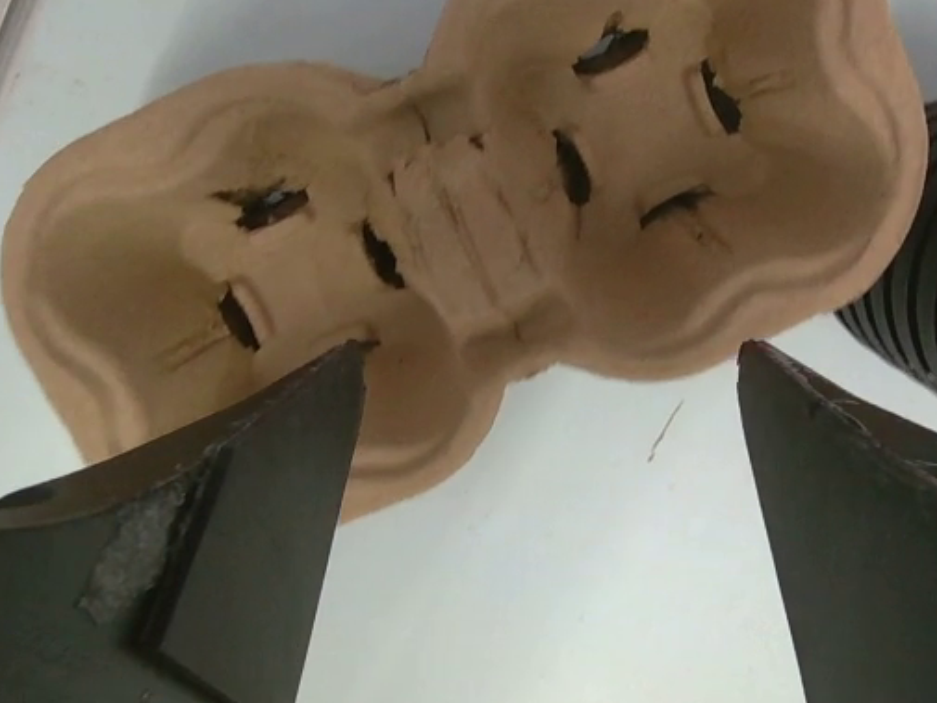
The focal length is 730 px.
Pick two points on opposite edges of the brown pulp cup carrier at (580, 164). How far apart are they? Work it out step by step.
Physical size ≈ 21.0 cm
Edge pixels: (57, 407), (892, 20)
Size in the image = √((892 − 57)² + (407 − 20)²) = 920 px
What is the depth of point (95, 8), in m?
0.22
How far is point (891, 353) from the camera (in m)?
0.21
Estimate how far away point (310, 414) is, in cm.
11.5
